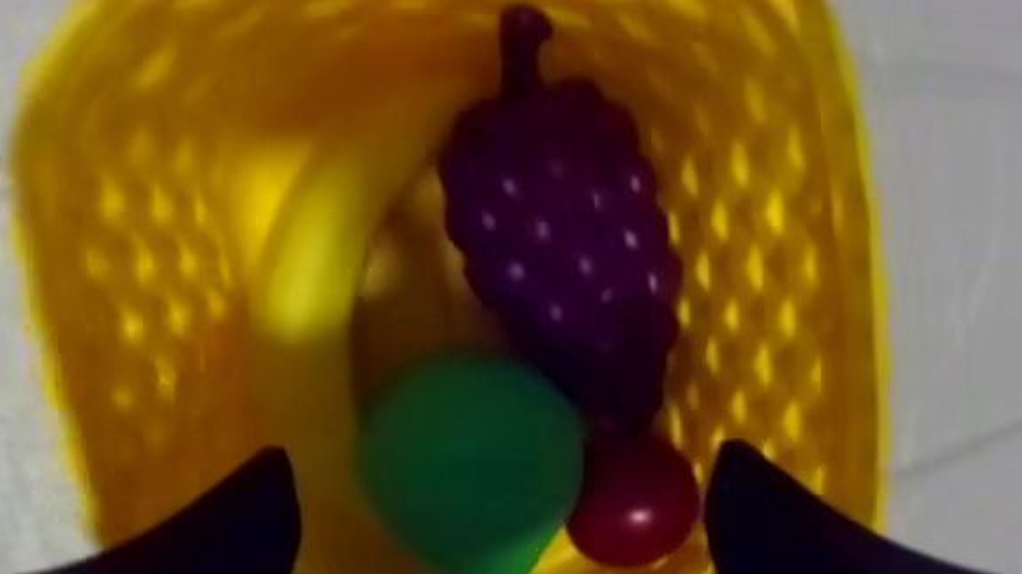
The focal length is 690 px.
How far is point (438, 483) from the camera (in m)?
0.164
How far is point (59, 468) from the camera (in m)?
0.204
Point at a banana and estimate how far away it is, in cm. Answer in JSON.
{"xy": [309, 251], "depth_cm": 17.0}
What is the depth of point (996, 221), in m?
0.272
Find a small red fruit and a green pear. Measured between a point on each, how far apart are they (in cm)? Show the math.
Small red fruit: at (634, 502), depth ≈ 17.8 cm
Green pear: at (468, 460), depth ≈ 16.6 cm
Difference in the image plane ≈ 4.5 cm
Depth difference = 17.8 - 16.6 = 1.2 cm
Straight-line distance = √(difference in the image plane² + depth difference²) = √(4.5² + 1.2²) = 4.7 cm
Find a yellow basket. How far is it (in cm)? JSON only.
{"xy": [129, 251], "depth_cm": 12.7}
